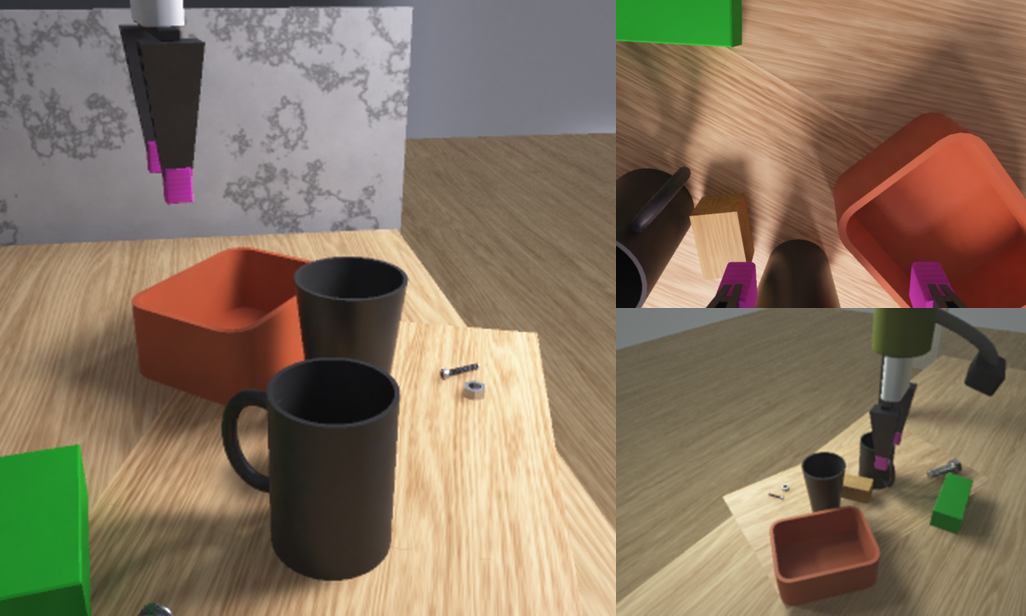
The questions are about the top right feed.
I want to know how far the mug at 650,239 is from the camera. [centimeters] 25.7
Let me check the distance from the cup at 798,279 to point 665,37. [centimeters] 19.3
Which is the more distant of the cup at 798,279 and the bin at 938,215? bin
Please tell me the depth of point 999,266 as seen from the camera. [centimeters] 34.8
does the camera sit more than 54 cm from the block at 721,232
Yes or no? No
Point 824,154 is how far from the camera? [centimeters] 32.8
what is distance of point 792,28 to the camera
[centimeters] 29.6
